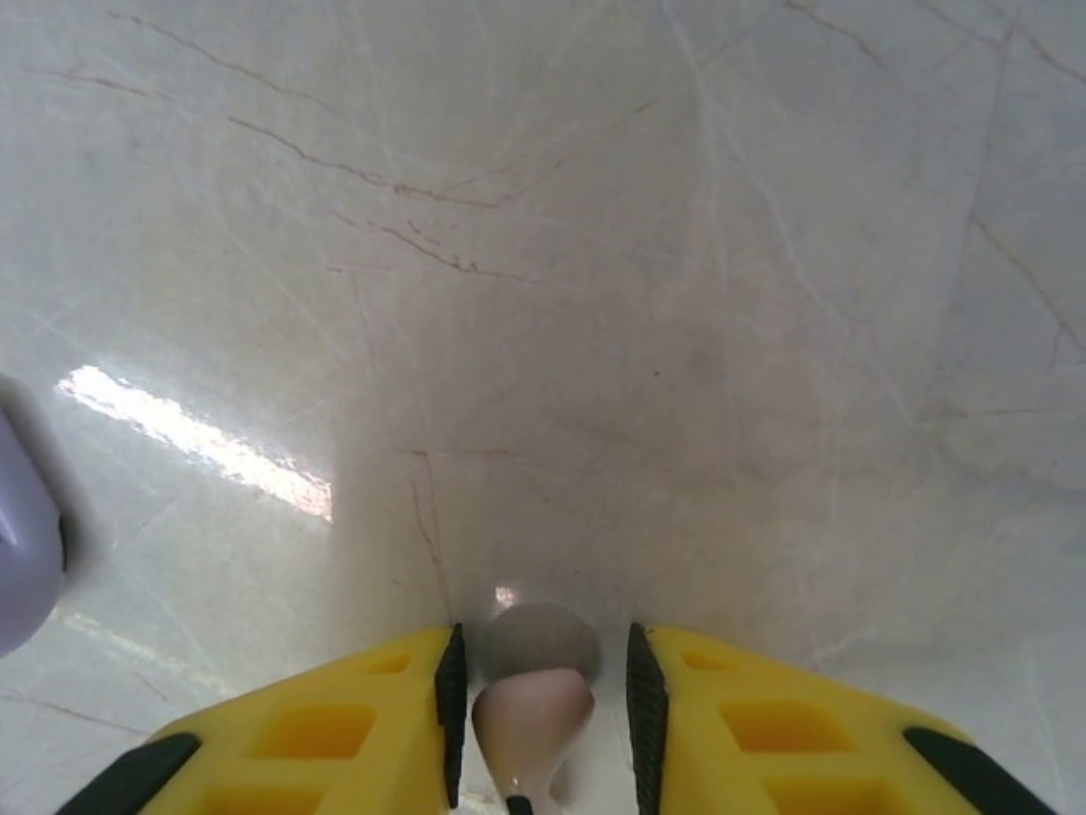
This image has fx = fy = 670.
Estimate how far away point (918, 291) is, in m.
0.074
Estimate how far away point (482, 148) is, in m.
0.070
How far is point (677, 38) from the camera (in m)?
0.066
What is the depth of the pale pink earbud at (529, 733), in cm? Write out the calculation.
Physical size ≈ 1.4 cm
Edges: (472, 716), (569, 746)
Size in the image = √((569 - 472)² + (746 - 716)²) = 102 px
Distance from the camera = focal length · physical size / size in the image = 670 · 1.4 / 102 = 9.2 cm
